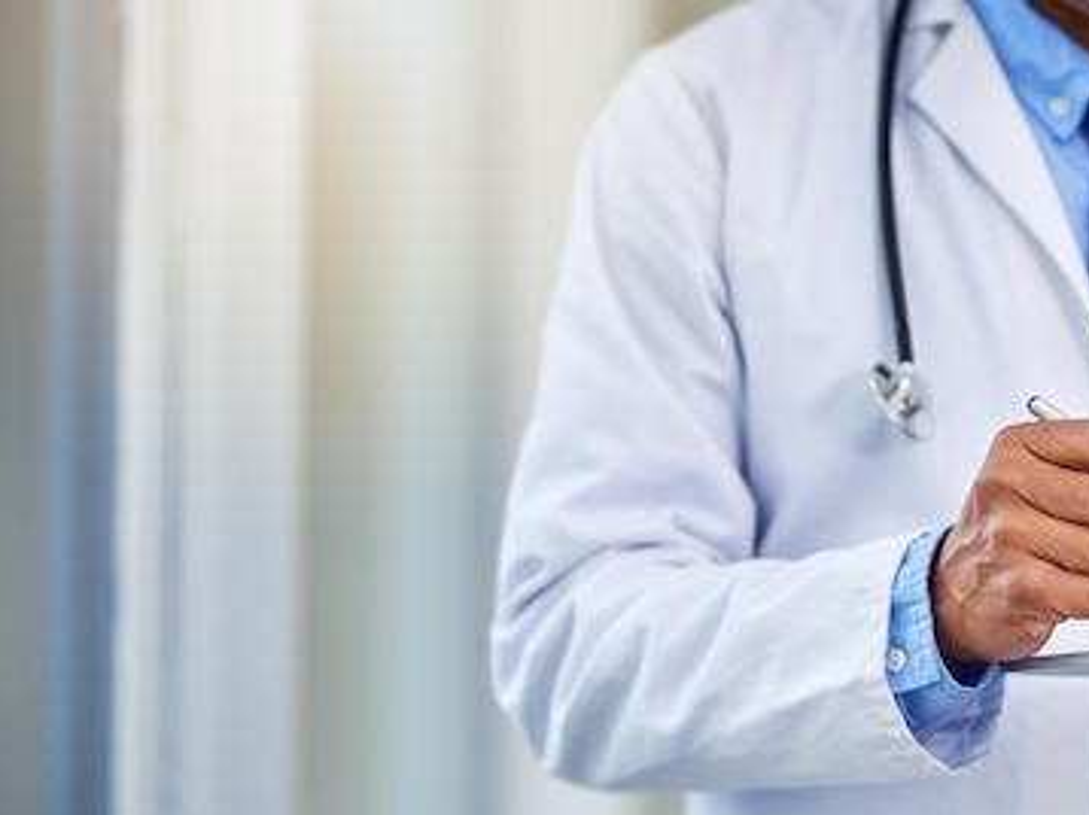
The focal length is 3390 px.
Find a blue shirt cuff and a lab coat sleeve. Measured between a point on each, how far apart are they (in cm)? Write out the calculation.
Blue shirt cuff: pixel (926, 673), depth ≈ 141.9 cm
Lab coat sleeve: pixel (676, 509), depth ≈ 156.9 cm
Offset in the image plane ≈ 12.8 cm
Depth offset = 156.9 − 141.9 = 15.0 cm
Total distance = √(offset in the image plane² + depth offset²) = √(12.8² + 15.0²) = 19.7 cm
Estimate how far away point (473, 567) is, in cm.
205.0
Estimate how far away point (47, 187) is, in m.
1.68
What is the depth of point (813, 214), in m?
1.61
